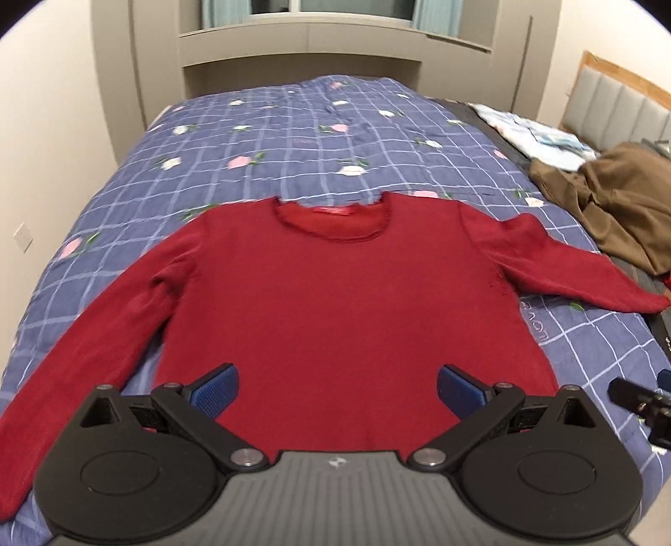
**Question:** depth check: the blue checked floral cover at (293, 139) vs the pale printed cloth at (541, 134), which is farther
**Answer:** My answer is the pale printed cloth.

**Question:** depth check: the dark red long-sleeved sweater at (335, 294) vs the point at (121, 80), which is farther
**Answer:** My answer is the point at (121, 80).

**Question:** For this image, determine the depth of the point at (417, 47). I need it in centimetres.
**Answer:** About 134.6 centimetres from the camera.

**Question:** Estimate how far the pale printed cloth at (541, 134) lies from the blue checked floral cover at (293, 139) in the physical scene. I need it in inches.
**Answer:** roughly 39.1 inches

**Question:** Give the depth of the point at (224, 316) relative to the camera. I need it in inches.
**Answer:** It's roughly 11.4 inches from the lens.

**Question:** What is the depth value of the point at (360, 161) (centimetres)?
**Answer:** Approximately 57.0 centimetres.

